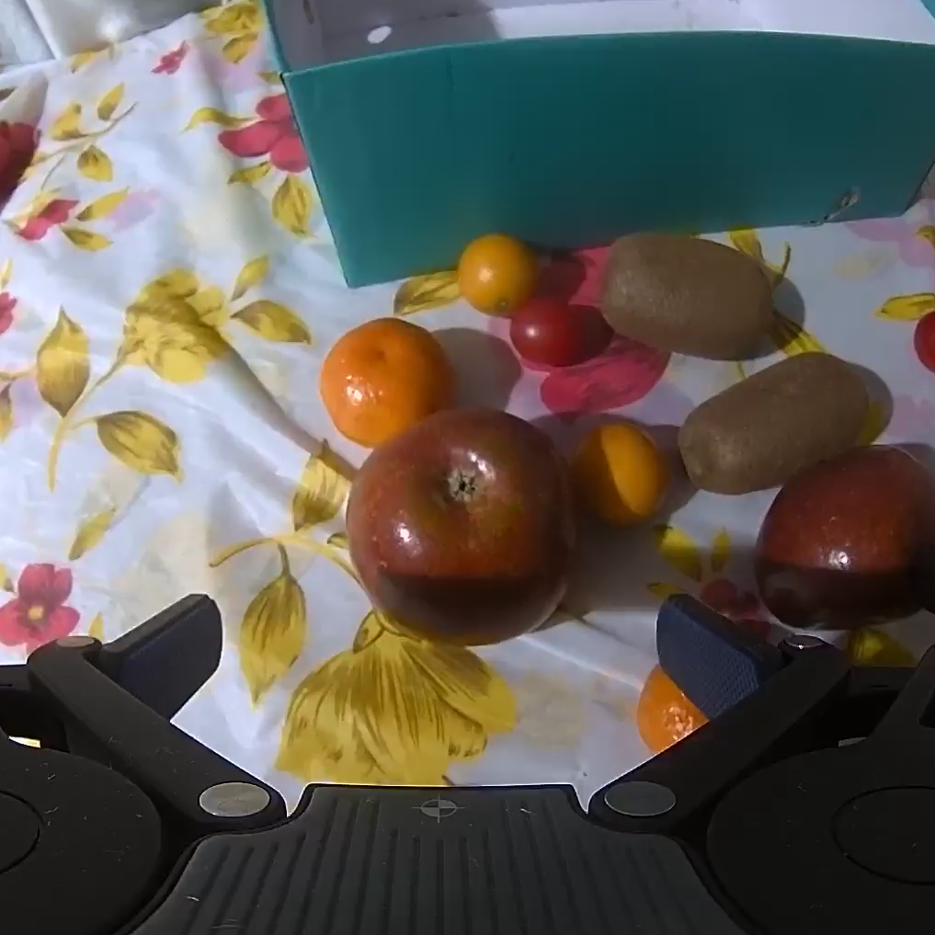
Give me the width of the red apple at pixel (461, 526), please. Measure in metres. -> 0.062 m wide.
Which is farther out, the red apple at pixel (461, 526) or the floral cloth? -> The floral cloth sits farther back.
